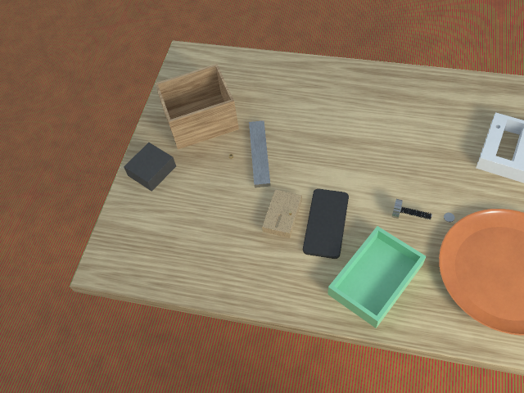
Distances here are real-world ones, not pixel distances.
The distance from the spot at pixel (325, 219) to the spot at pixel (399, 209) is 15 centimeters.
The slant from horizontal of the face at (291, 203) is 0°.
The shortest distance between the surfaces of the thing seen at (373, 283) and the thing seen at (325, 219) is 3 centimeters.
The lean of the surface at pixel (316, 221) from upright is 90°.
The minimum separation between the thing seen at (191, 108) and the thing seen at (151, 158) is 4 centimeters.
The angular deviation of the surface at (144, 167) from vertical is 90°.
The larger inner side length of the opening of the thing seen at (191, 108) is 13 centimeters.
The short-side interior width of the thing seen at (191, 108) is 11 centimeters.
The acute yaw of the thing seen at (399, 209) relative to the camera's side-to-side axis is 18°.
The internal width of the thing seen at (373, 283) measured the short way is 9 centimeters.
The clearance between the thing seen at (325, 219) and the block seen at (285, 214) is 2 centimeters.
